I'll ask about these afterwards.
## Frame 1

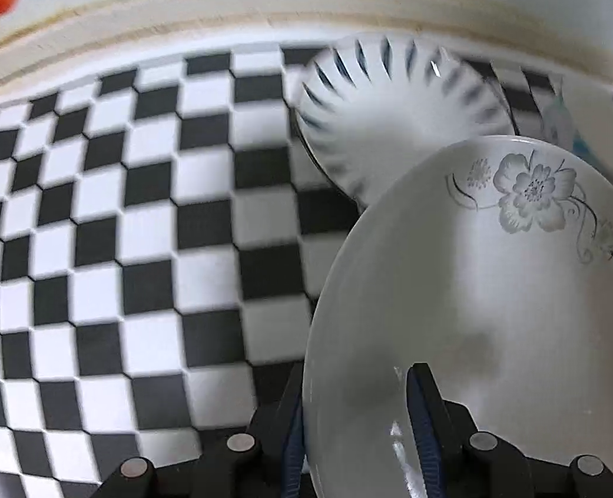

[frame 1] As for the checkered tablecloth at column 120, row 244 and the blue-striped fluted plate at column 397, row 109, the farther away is the blue-striped fluted plate.
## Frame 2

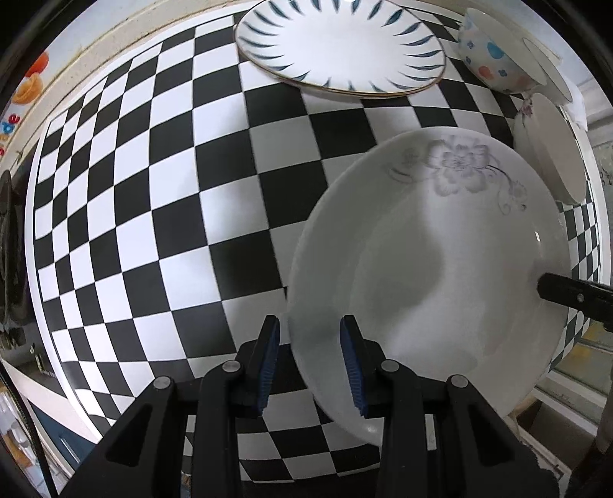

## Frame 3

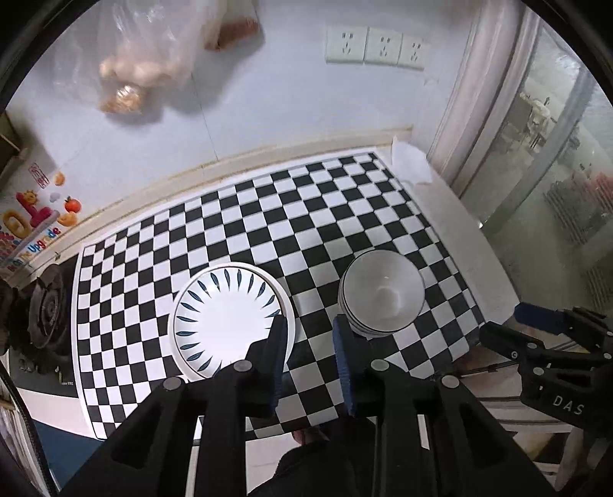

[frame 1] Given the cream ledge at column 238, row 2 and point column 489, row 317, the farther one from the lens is the cream ledge at column 238, row 2.
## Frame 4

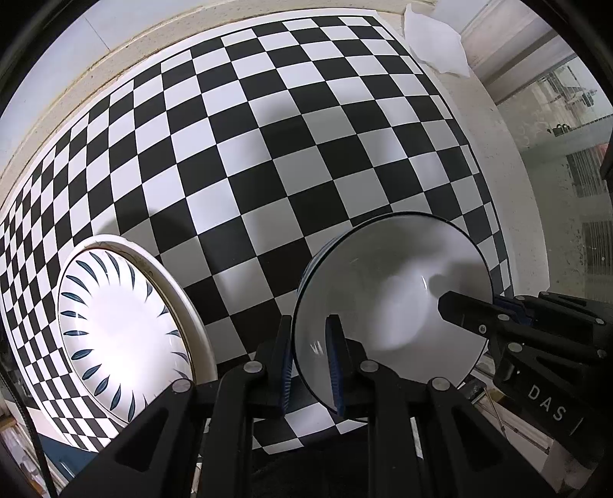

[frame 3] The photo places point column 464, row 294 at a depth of 15.8 in.
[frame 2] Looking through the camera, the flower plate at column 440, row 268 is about 5.7 in away.
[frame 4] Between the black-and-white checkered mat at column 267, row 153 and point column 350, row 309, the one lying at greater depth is the black-and-white checkered mat at column 267, row 153.
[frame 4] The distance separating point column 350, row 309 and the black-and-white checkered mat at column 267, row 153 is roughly 6.1 in.
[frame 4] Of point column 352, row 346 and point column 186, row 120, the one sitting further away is point column 186, row 120.
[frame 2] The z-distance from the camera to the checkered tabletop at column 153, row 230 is 6.0 in.
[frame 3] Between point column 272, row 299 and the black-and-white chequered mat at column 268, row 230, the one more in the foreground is point column 272, row 299.
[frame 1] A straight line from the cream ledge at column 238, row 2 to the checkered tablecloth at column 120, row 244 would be 10.7 in long.
